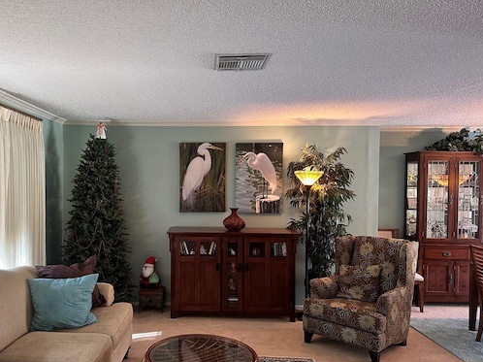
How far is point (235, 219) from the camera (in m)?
4.94
